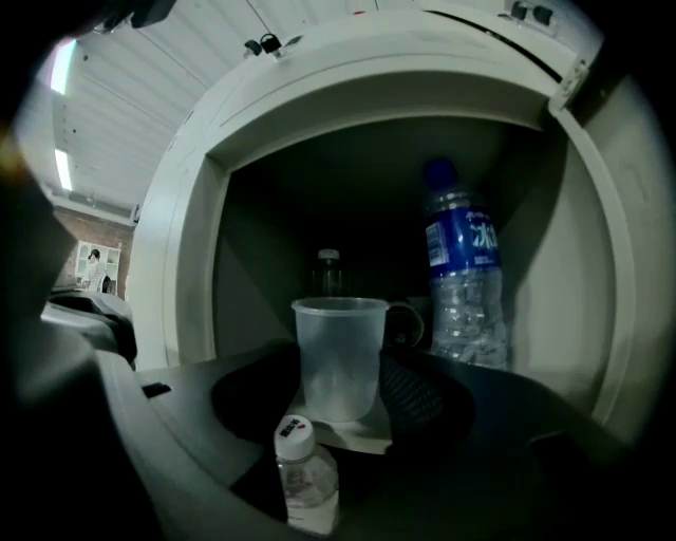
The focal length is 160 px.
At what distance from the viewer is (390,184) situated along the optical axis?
0.173 metres

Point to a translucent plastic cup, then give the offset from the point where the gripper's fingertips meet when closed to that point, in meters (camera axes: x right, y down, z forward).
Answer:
[338, 350], offset (0.007, -0.010, -0.029)

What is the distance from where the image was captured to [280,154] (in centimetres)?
13.0

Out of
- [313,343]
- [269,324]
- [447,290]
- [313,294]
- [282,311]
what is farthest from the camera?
[313,294]

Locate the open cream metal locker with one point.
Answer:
[188, 265]

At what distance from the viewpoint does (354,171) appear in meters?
0.157

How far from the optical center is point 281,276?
0.673ft

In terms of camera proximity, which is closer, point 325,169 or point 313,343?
point 313,343

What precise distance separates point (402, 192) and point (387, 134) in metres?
0.088

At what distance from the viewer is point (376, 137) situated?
0.375ft

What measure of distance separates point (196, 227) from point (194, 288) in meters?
0.042

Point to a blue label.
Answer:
(463, 241)

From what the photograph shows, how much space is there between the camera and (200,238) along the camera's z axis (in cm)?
9.0

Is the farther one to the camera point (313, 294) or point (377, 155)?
point (313, 294)

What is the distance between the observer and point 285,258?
8.50 inches

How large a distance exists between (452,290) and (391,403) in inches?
3.58

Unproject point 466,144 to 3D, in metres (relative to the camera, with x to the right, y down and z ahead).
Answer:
(0.120, -0.117, 0.103)

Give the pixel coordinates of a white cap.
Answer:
[295, 436]

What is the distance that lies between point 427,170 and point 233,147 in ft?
0.571

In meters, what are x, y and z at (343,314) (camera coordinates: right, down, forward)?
(0.002, 0.023, 0.076)

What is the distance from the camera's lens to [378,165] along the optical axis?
14.6 cm
